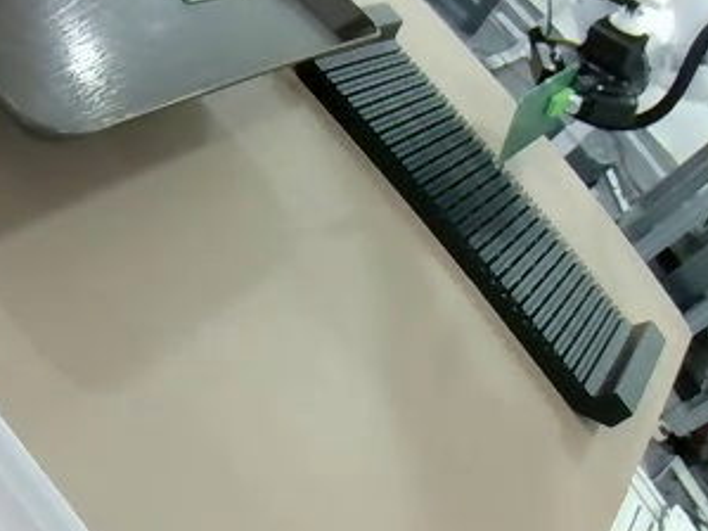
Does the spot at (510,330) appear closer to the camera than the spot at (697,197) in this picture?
Yes
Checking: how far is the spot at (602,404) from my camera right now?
31.2 inches
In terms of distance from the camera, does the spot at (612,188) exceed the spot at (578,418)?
Yes
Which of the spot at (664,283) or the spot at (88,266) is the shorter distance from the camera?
The spot at (88,266)
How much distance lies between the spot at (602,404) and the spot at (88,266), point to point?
19.7 inches
